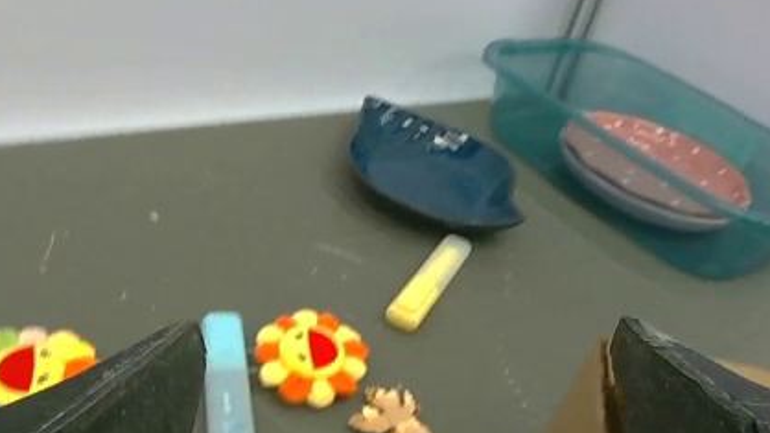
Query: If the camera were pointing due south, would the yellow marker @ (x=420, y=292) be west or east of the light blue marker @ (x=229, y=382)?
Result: west
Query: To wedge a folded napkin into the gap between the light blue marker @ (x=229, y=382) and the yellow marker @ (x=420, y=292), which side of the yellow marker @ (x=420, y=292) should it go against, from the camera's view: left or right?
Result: left
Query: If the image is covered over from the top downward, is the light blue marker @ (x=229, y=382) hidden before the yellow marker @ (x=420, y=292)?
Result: no
